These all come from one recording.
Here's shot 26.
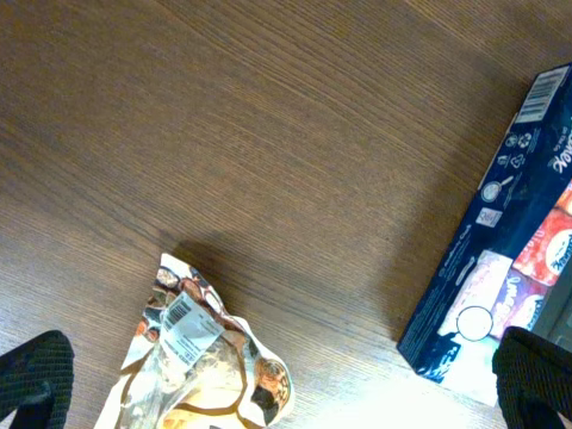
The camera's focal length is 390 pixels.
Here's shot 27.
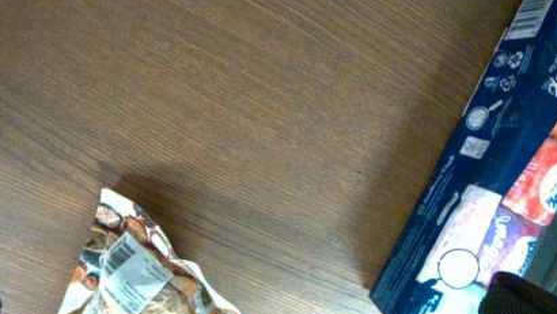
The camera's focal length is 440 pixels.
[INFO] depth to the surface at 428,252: 11.9 in
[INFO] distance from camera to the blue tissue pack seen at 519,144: 11.4 in
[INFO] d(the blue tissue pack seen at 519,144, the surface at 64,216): 12.1 in
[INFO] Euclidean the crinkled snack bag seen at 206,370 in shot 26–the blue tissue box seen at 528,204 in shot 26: 10.3 in
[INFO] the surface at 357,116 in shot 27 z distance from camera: 12.9 in
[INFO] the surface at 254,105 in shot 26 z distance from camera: 12.0 in
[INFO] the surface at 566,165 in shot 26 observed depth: 10.7 in
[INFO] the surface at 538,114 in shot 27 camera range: 11.4 in
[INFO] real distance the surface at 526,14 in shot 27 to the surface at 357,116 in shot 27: 5.6 in
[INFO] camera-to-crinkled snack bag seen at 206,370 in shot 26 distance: 10.7 in
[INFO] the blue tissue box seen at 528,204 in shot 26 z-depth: 10.9 in
